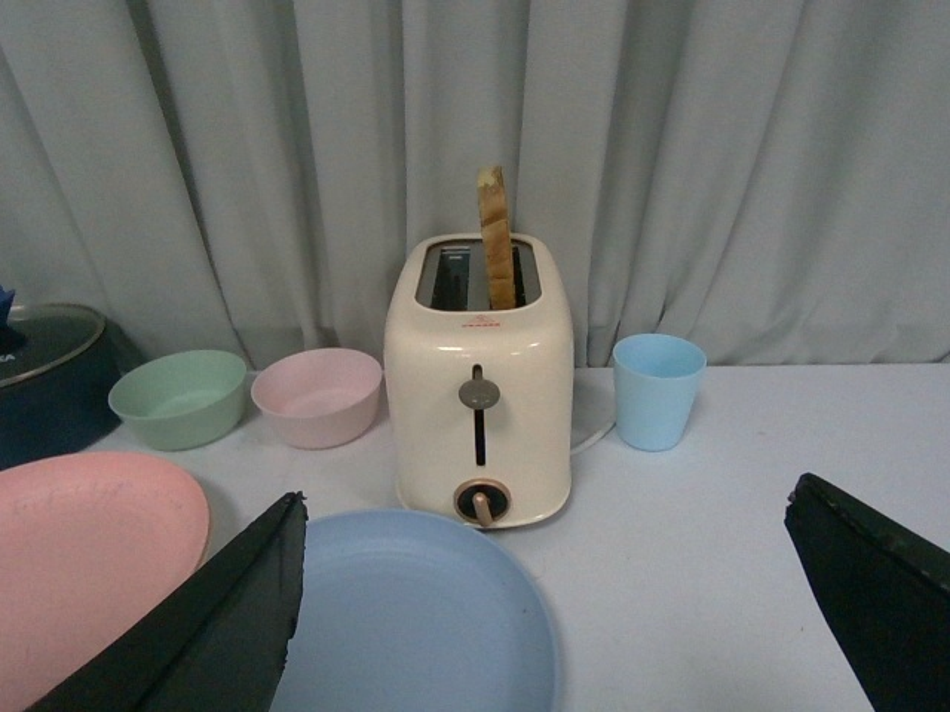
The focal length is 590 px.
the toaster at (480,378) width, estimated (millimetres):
121
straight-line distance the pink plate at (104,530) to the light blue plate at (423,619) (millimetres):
256
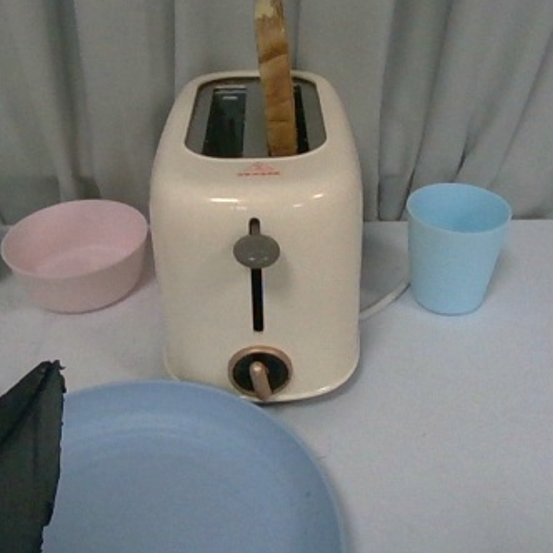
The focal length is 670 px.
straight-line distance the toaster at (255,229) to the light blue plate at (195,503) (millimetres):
158
